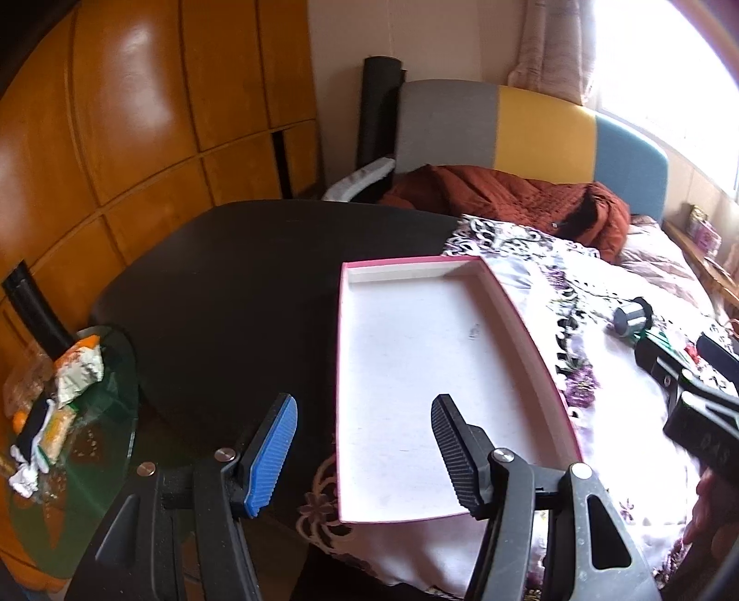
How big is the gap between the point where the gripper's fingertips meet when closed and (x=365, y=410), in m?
0.12

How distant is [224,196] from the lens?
864mm

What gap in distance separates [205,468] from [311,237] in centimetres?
47.3

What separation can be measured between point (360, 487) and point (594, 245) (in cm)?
76.9

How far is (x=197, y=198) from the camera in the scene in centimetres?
75.7

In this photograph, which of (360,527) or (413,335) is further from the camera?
(413,335)

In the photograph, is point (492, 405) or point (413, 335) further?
point (413, 335)

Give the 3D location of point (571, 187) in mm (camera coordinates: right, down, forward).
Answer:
(638, -415, 620)

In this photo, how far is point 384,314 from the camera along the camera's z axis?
1.072ft

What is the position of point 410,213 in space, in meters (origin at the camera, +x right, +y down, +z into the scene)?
(0.096, -0.219, 0.534)

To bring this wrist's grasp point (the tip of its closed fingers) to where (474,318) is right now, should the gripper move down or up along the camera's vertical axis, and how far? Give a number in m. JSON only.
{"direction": "up", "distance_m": 0.041}

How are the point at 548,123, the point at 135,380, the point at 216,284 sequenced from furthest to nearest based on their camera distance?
1. the point at 548,123
2. the point at 216,284
3. the point at 135,380

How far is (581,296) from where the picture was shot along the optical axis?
0.33m

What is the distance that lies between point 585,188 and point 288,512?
1003 mm

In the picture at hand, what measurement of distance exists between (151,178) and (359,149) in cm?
83.6

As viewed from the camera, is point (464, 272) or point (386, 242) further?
point (386, 242)

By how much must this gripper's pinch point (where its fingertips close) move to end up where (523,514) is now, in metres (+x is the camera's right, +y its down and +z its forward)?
(0.038, 0.010, -0.083)

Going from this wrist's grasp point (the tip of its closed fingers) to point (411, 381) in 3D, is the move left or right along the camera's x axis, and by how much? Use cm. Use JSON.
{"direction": "right", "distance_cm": 4.6}

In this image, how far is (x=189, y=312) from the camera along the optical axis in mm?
371

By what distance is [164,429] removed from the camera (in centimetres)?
24.0

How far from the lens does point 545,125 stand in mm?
642

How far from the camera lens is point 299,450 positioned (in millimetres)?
224

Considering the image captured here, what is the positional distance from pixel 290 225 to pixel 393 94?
84.5 cm

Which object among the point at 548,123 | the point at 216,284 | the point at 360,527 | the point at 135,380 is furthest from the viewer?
the point at 548,123

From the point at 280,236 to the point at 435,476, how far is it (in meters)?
0.47

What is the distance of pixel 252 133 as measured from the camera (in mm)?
856

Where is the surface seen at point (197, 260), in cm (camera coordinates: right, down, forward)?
(-32.6, -12.5, 48.2)
